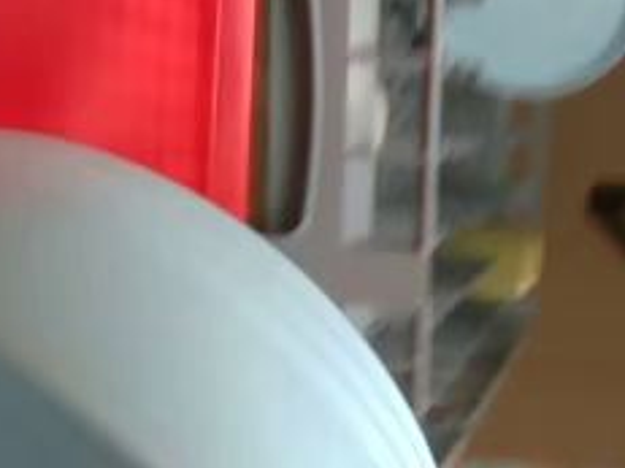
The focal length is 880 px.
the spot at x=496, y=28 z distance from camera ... 64.5 centimetres
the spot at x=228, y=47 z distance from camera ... 44.9 centimetres
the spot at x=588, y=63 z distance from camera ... 63.2 centimetres
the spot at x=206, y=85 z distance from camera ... 44.2 centimetres
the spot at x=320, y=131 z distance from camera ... 48.4 centimetres
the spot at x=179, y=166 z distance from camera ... 42.4 centimetres
